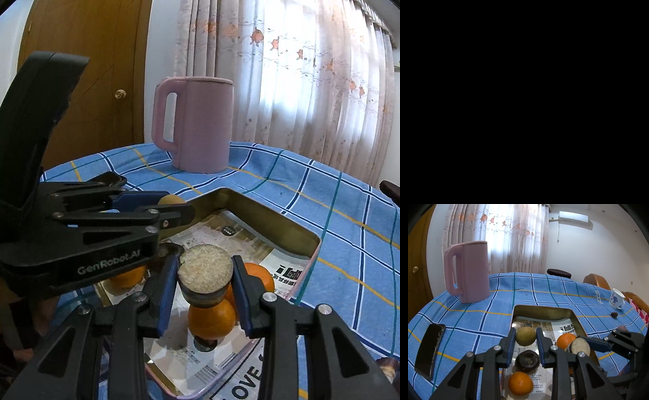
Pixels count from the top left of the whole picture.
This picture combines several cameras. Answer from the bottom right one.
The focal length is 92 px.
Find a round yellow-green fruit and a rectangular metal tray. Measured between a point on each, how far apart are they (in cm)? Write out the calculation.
Round yellow-green fruit: pixel (526, 336), depth ≈ 10.6 cm
Rectangular metal tray: pixel (573, 317), depth ≈ 20.5 cm
Offset in the image plane ≈ 11.8 cm
Depth offset = 20.5 − 10.6 = 9.9 cm
Total distance = √(offset in the image plane² + depth offset²) = √(11.8² + 9.9²) = 15.4 cm
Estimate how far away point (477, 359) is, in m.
0.064
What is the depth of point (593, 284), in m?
1.206
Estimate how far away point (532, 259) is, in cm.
184.9
